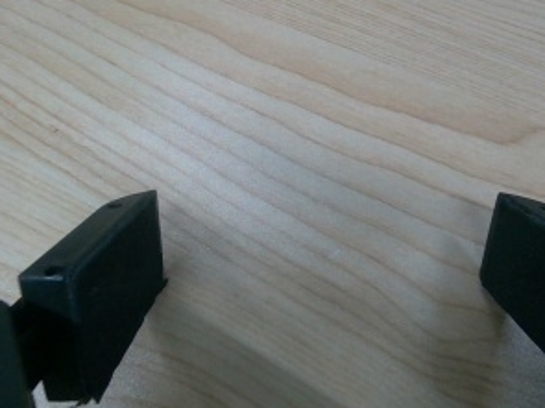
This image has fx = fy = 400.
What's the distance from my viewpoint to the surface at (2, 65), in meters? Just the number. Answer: 0.137
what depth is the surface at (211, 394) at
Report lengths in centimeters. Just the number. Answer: 9.0
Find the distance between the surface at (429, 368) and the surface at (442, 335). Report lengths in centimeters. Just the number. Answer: 0.8
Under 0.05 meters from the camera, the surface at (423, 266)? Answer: no
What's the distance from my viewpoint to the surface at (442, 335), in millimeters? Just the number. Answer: 93
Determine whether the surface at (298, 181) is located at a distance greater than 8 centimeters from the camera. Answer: yes
